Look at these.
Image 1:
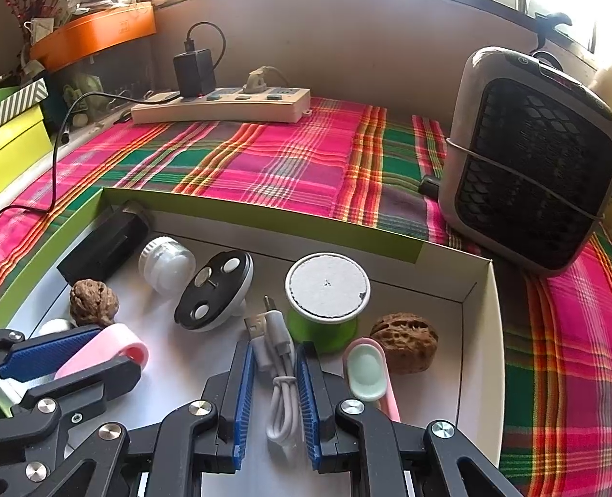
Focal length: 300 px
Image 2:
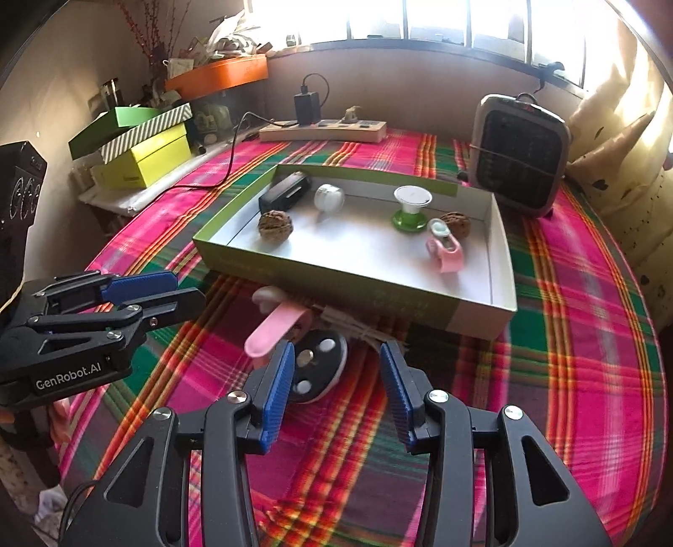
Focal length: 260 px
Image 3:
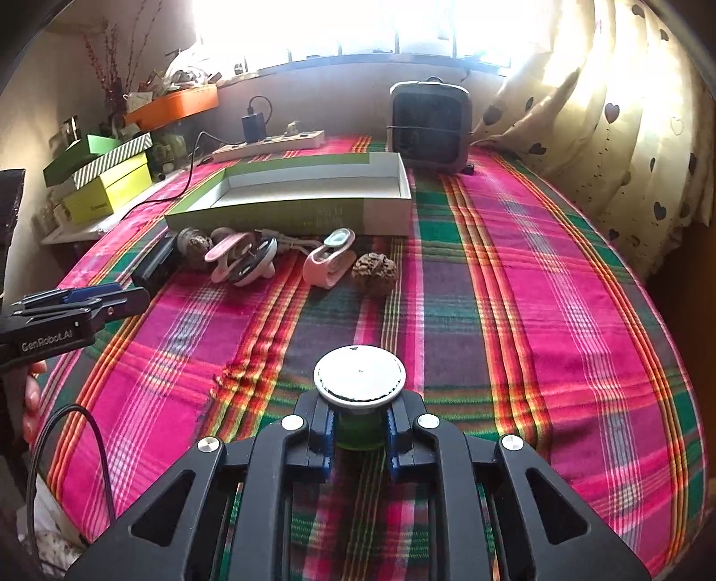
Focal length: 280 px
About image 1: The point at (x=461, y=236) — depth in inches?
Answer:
7.4
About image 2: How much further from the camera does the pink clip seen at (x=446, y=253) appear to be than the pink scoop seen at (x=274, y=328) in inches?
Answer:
1.3
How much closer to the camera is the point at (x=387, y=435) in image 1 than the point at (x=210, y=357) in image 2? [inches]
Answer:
3.7
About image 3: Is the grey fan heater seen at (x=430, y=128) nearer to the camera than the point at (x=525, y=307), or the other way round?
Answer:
point at (x=525, y=307)
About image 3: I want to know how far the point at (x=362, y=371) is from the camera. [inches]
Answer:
3.8
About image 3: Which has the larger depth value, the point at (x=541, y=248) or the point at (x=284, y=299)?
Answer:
point at (x=541, y=248)
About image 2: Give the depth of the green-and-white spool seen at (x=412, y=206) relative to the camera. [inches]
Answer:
8.3
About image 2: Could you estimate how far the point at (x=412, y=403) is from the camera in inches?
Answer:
2.9
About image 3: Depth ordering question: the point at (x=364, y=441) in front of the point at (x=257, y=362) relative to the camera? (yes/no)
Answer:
yes
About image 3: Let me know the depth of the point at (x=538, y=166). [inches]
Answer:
18.4
